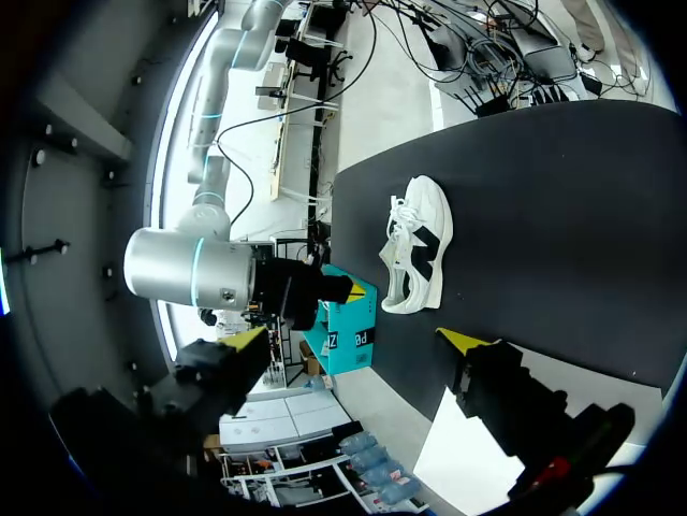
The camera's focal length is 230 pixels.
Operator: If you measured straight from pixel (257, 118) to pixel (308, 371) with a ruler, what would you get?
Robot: I get 4.099 m.
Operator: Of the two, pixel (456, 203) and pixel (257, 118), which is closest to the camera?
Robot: The closer one is pixel (456, 203).
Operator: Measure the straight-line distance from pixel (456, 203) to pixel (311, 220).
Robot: Best guess: 3.234 m.
